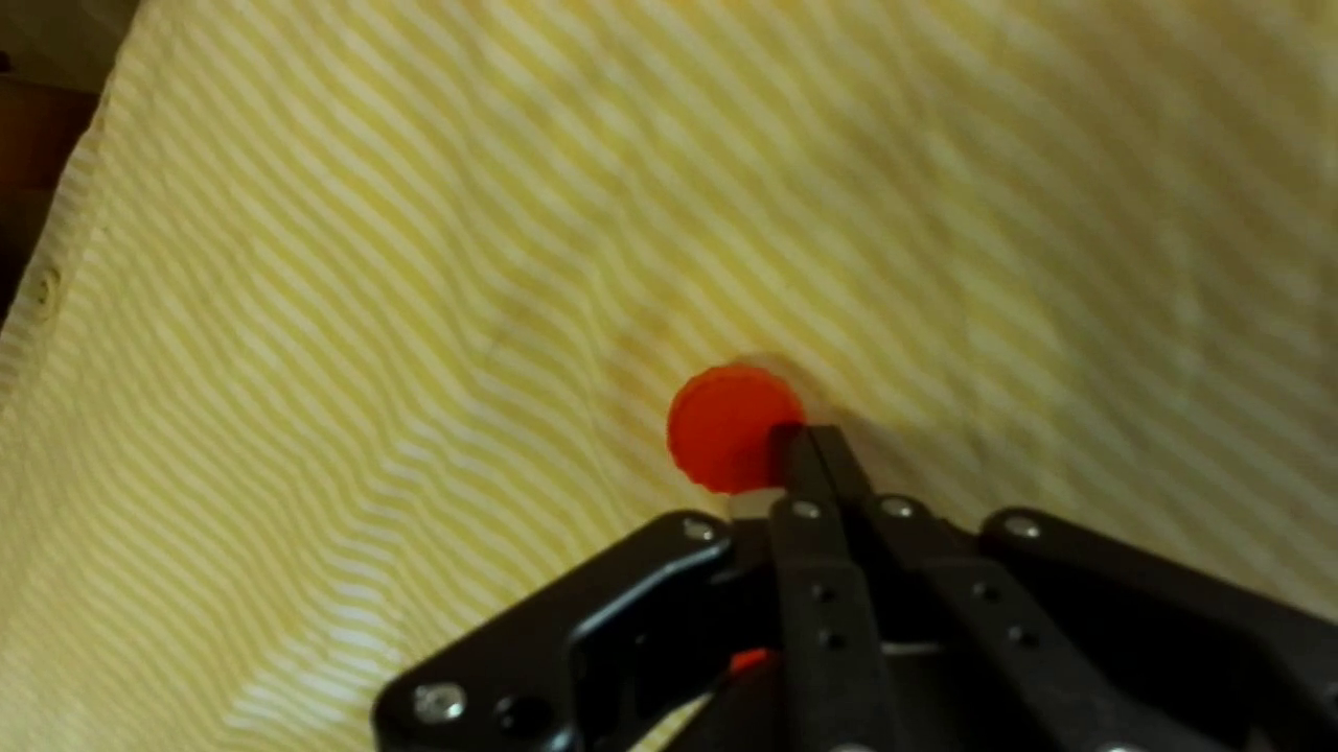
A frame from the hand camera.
Given the striped sheet at (434, 217) and the orange circle at (736, 403), the farther one from the lens is the striped sheet.
For the orange circle at (736, 403), the width is 2.3 cm.
